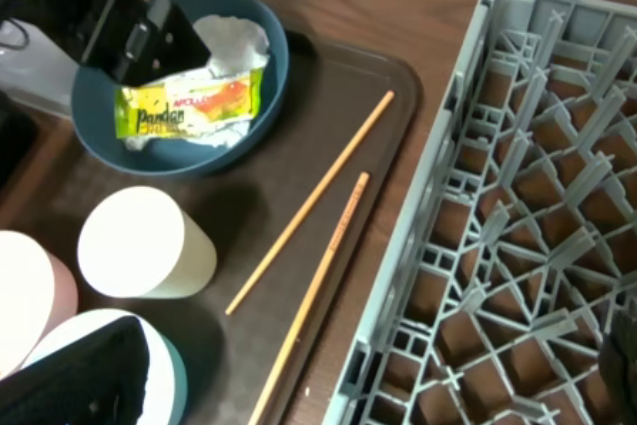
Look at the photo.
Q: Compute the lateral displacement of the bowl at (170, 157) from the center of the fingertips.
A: Should be 186 millimetres left.
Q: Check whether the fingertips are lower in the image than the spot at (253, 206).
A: Yep.
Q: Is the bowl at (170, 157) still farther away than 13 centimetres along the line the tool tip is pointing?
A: yep
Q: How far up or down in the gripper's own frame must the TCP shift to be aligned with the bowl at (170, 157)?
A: It's 84 millimetres down.
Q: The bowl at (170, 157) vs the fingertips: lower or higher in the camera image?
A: In the camera image, the bowl at (170, 157) appears higher than the fingertips.
